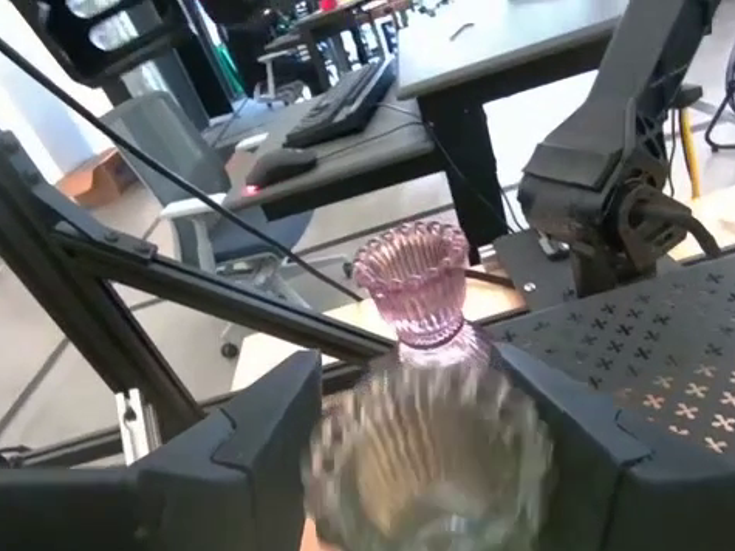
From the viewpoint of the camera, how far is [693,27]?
1.018ft

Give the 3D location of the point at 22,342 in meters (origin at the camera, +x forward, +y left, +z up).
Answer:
(2.880, 2.024, -0.395)

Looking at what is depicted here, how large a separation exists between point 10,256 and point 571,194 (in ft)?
1.15

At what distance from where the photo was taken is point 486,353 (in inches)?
7.00

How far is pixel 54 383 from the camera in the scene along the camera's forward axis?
7.797 ft

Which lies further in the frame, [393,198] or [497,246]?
[393,198]

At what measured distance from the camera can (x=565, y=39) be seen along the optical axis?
63.5 centimetres

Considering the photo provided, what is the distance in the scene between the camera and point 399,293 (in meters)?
0.15

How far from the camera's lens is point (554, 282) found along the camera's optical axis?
0.44m

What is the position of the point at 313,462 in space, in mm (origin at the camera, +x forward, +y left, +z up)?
(79, 9, -30)

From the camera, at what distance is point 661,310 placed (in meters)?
0.22

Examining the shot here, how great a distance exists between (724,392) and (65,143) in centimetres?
566.2

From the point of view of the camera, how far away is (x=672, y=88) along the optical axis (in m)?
0.32

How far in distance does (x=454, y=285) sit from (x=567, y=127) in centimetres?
22.3

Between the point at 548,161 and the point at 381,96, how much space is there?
0.69 m

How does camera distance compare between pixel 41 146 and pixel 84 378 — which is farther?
pixel 41 146

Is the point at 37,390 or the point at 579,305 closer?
the point at 579,305

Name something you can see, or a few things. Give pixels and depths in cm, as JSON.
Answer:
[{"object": "squat holder", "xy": [430, 448], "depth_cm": 7.9}]
